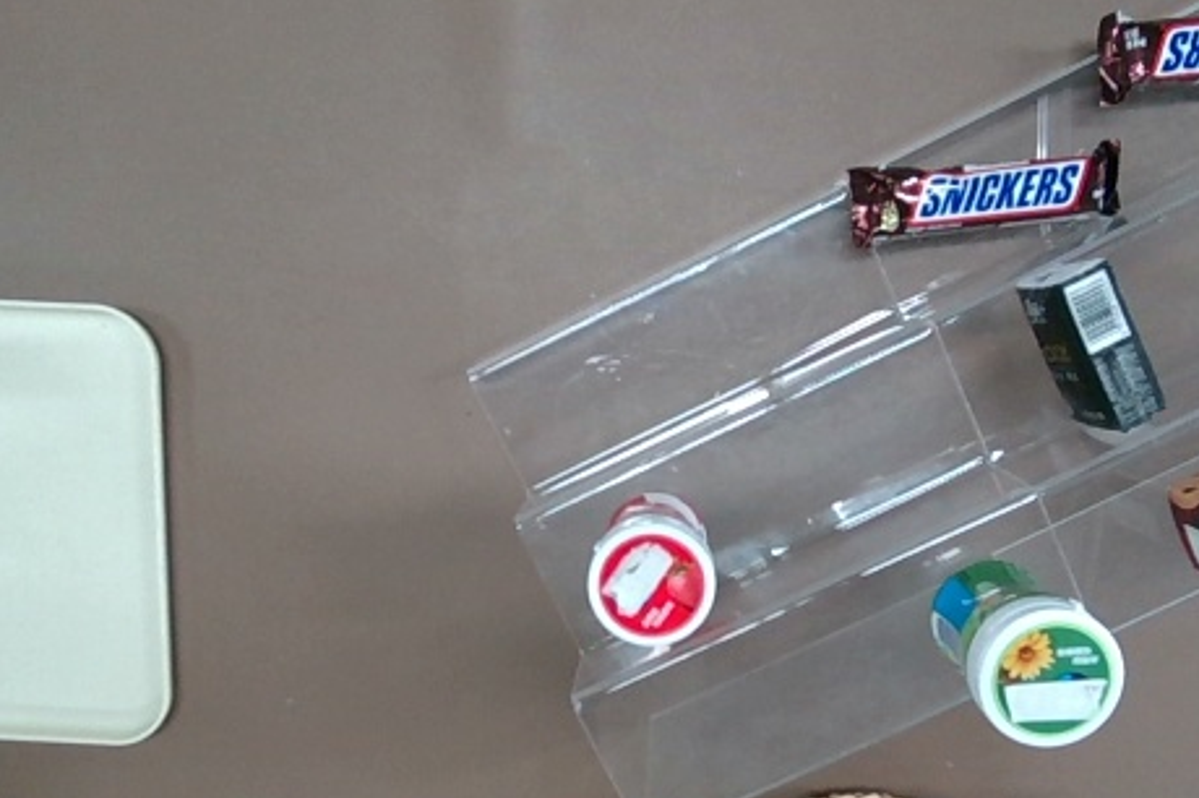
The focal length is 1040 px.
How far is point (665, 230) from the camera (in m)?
0.546
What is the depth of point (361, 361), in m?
0.563
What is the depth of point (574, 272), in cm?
55.1
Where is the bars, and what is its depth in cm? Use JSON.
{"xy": [983, 194], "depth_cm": 49.1}
